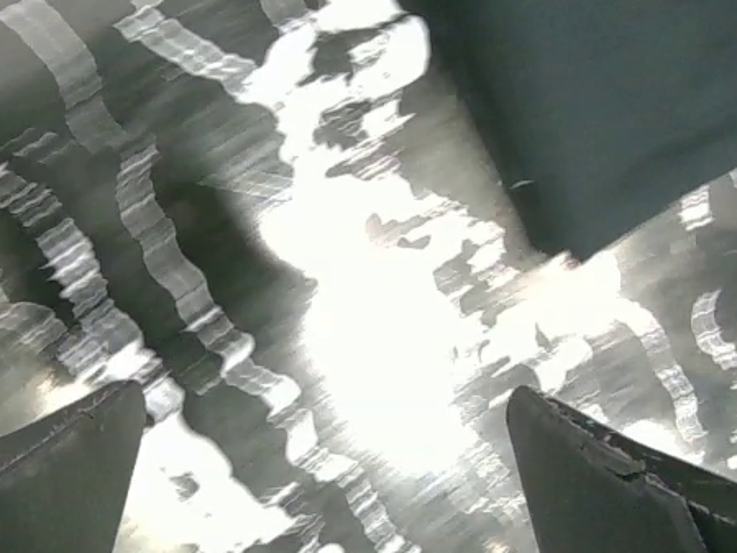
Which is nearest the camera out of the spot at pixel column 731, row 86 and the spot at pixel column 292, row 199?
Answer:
The spot at pixel column 292, row 199 is nearer the lens.
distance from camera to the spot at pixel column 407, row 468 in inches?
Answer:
The depth is 9.7 inches.
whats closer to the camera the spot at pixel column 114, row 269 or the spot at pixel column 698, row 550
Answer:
That's the spot at pixel column 698, row 550.
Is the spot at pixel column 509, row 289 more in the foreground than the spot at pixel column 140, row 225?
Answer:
No.
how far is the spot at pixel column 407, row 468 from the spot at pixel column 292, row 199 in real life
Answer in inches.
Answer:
That's roughly 4.4 inches.
